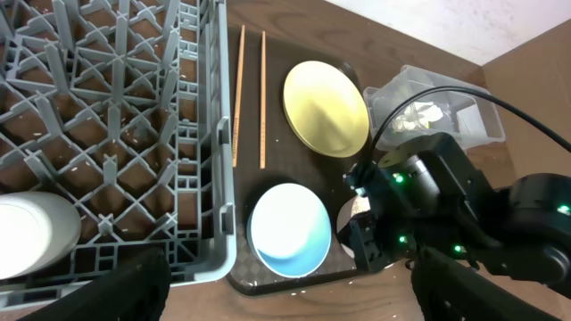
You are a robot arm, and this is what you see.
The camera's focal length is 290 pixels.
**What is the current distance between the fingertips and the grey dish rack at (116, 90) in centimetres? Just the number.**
32.2

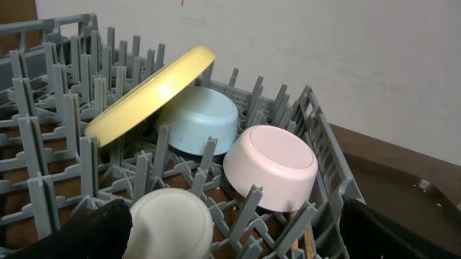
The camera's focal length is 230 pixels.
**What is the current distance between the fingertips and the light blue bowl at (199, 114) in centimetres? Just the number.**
20.0

